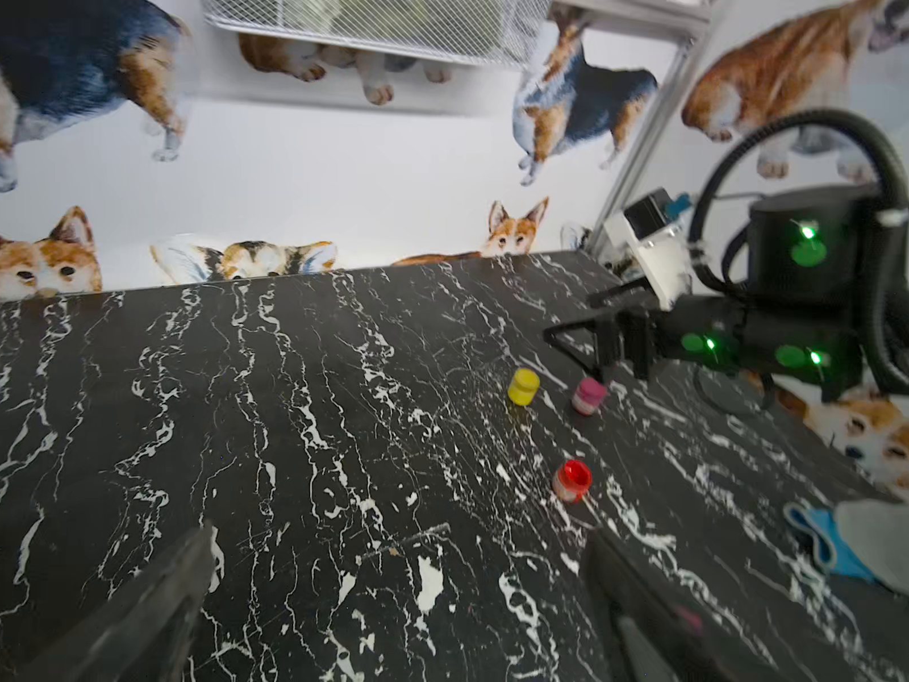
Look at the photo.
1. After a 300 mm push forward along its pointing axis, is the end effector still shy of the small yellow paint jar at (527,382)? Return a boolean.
True
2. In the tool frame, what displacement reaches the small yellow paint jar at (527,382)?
Right by 165 mm, down by 190 mm, forward by 354 mm
